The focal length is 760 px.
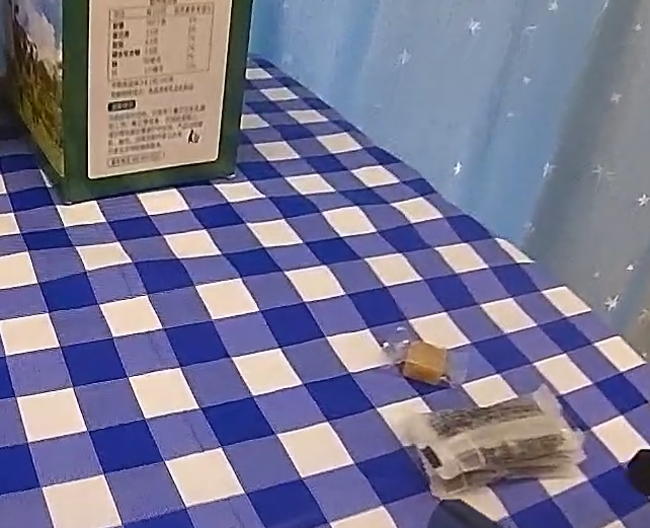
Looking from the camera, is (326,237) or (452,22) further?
(452,22)

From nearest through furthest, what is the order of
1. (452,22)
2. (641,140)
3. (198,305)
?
(198,305) → (452,22) → (641,140)

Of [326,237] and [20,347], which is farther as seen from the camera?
[326,237]

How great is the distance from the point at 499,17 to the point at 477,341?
1.875 feet

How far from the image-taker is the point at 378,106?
0.929m

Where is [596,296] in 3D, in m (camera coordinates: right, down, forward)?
(0.434, 0.045, 1.148)

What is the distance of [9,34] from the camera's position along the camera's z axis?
1.716 feet

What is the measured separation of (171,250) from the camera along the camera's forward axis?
45.3cm

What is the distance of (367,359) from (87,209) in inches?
8.23

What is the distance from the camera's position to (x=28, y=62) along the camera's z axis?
0.481 meters

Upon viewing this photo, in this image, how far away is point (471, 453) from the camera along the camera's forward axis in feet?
1.120

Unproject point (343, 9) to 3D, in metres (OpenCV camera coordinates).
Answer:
(0.028, -0.293, 0.841)

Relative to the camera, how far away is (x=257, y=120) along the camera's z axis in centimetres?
63.8

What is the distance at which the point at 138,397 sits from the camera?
13.90 inches

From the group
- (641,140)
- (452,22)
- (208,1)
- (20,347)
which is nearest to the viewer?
(20,347)

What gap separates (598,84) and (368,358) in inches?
29.50

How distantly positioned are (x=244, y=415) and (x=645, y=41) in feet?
2.720

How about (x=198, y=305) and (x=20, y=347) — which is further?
(x=198, y=305)

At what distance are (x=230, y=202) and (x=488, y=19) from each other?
52.3 cm

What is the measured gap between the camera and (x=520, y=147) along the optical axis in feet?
3.424

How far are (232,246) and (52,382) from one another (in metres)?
0.157

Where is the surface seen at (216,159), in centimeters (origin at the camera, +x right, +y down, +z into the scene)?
(-7.5, -7.4, 52.6)

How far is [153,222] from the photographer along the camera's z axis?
477mm
